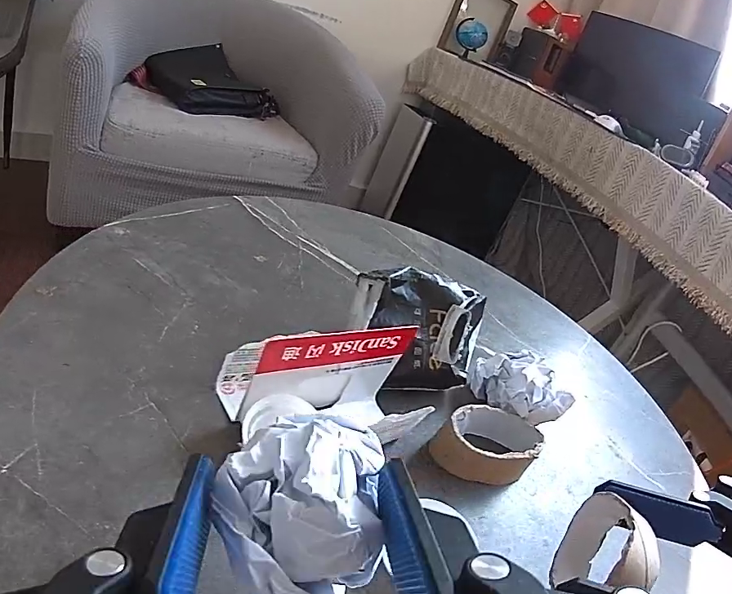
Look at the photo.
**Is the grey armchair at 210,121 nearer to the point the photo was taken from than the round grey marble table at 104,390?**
no

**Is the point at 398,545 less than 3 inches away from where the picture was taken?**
no

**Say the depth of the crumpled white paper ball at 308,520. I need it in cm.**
about 9.6 centimeters

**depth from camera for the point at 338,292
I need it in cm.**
about 32.1 centimeters

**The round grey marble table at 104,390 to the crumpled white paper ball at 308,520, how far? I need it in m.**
about 0.130 meters

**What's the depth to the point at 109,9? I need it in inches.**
about 33.7 inches

